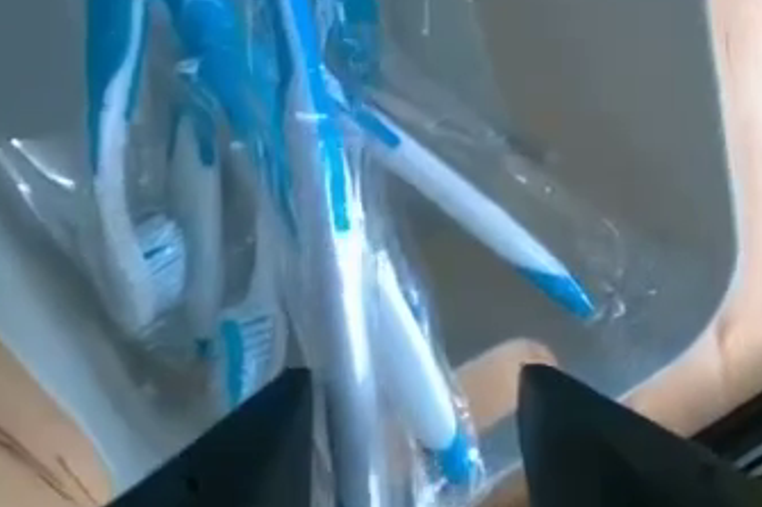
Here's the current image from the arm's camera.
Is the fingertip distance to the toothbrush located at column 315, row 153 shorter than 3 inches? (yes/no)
yes
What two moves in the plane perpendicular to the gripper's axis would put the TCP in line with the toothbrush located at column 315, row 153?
left 0.7 inches, up 1.2 inches
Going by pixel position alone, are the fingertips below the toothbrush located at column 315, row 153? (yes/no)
yes
